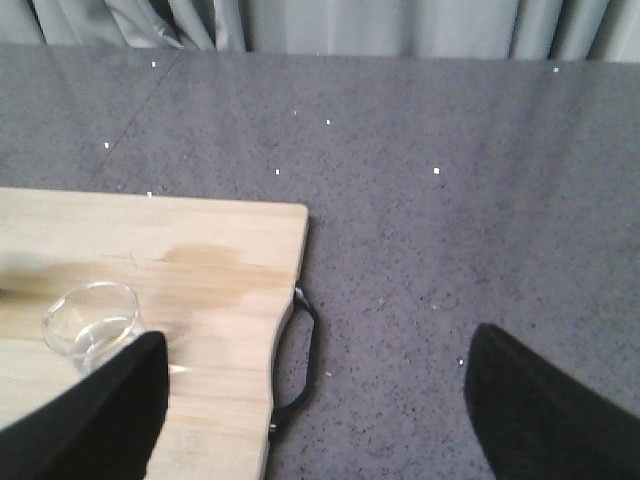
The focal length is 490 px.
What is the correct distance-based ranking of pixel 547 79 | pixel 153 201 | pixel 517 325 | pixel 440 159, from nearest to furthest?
pixel 517 325
pixel 153 201
pixel 440 159
pixel 547 79

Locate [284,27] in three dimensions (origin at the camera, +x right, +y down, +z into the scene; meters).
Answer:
(-0.053, -0.272, 0.663)

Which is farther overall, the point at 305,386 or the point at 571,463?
the point at 305,386

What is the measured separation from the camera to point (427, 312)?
357mm

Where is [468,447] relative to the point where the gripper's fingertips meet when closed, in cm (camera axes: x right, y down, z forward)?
(8.4, 9.6, 17.2)

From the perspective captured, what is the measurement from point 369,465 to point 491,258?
191 millimetres

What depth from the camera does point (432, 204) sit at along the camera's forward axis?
0.44 metres

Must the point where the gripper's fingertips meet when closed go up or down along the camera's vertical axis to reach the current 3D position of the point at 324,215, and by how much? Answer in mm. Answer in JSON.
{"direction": "up", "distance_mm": 44}

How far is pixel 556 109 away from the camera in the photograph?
545 millimetres

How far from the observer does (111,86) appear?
59.6cm

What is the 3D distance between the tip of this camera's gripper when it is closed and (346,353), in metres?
0.22

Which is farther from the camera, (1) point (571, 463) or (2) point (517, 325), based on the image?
(2) point (517, 325)

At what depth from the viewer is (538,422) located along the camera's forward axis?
8.4 centimetres

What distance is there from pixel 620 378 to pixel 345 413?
17.9cm

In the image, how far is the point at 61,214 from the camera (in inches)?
16.15

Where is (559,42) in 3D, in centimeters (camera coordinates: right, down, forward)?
(30.2, -23.9, 63.3)

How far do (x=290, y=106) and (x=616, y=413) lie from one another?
1.702ft

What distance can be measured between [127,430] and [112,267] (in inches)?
12.00

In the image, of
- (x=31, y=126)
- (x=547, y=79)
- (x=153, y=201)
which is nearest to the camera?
(x=153, y=201)

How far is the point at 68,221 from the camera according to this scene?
1.326 ft

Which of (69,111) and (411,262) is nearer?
(411,262)

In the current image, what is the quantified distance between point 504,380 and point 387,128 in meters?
0.45

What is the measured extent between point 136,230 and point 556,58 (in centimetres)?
55.9

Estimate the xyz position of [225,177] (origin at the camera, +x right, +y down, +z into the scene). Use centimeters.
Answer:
(-9.4, -5.0, 47.1)

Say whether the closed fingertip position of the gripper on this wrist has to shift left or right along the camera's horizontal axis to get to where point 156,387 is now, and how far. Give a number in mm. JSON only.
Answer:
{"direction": "left", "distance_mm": 35}

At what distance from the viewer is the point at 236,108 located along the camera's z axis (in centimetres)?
55.9

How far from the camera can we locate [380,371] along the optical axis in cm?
32.4
